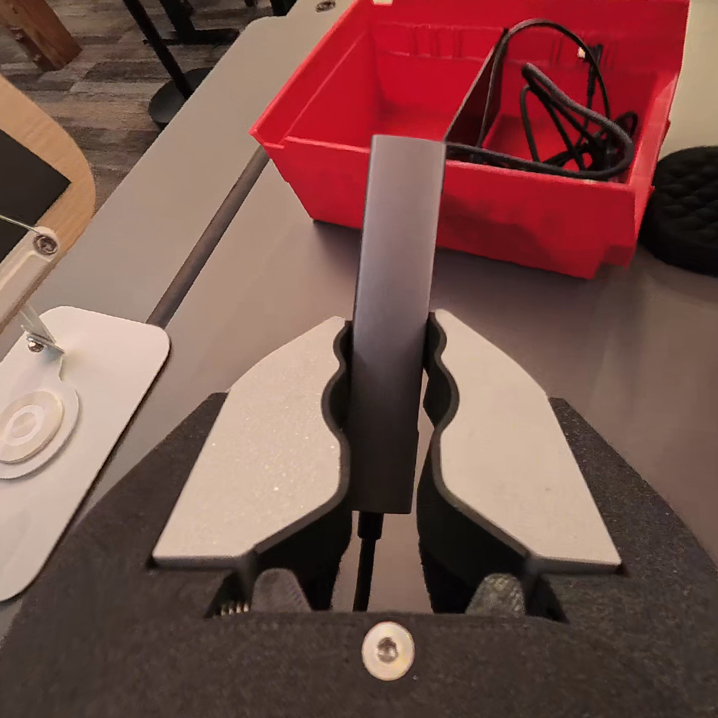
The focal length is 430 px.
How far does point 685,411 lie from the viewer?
0.873ft

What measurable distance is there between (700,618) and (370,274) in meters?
0.10

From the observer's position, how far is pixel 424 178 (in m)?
0.12

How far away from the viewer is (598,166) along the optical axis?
0.34 m

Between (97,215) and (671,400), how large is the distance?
1.933 ft

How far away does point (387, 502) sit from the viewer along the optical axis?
119 mm

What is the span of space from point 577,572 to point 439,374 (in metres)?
0.05

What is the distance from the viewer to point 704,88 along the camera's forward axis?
1.272 feet

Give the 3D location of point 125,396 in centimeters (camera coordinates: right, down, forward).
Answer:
(-19.2, 2.9, 37.9)

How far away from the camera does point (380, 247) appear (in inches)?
4.74

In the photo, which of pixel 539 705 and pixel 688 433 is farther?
pixel 688 433

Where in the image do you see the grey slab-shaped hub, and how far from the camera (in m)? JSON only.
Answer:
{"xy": [398, 257], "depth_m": 0.120}

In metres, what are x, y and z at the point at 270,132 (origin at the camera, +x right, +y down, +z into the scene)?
(-0.070, -0.188, 0.355)

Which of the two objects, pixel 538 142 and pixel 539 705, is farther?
pixel 538 142

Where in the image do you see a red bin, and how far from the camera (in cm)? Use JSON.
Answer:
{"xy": [479, 218], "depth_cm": 31.2}

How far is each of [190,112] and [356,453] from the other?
24.03 inches

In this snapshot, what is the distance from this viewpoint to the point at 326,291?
38.4 cm

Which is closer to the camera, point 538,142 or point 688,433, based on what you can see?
point 688,433

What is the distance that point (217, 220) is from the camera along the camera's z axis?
46.1 centimetres
